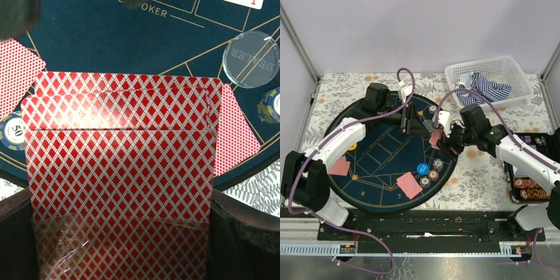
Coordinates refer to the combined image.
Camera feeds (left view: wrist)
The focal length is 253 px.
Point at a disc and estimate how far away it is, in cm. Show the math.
Pixel: (251, 58)
Edge pixels: (223, 68), (279, 50)
Apparent size = √((279 - 223)² + (68 - 50)²) = 59 px
Actual size ≈ 6.7 cm
Depth = focal length × actual size / apparent size = 253 × 6.7 / 59 = 28.7 cm
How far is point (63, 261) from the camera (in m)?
0.09
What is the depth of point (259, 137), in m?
0.29
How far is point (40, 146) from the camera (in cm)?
8.6
